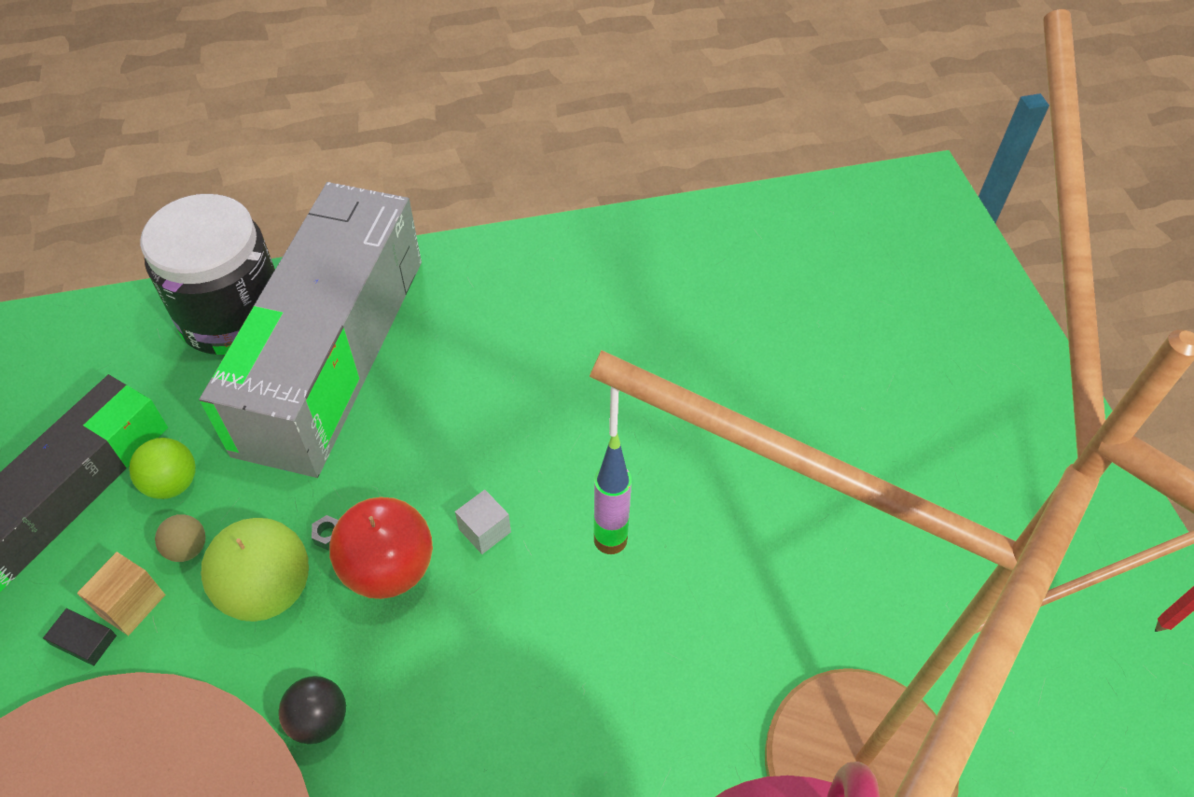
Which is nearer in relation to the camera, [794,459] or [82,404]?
[794,459]

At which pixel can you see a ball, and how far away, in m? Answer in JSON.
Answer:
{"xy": [162, 468], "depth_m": 0.700}

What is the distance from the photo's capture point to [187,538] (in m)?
0.683

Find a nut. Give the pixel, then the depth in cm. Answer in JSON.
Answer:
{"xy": [319, 528], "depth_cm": 71.0}

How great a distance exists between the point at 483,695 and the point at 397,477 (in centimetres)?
17.5

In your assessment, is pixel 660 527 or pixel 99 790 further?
pixel 660 527

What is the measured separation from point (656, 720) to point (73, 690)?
362 mm

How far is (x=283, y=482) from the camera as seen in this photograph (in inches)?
29.08

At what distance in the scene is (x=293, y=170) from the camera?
2126 millimetres

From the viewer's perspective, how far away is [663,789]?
0.619 metres

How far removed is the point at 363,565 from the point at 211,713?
0.418 ft

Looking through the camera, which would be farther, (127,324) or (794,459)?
(127,324)

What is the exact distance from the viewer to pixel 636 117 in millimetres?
2229

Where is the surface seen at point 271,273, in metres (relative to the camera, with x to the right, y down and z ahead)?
(-0.249, -0.095, 0.786)

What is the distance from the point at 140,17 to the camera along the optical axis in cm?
241.8

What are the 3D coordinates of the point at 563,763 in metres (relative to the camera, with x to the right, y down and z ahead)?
(-0.020, 0.223, 0.627)

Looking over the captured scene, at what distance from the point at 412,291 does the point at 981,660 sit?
2.116ft

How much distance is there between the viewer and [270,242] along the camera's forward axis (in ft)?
6.592

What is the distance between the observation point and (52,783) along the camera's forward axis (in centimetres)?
61.4
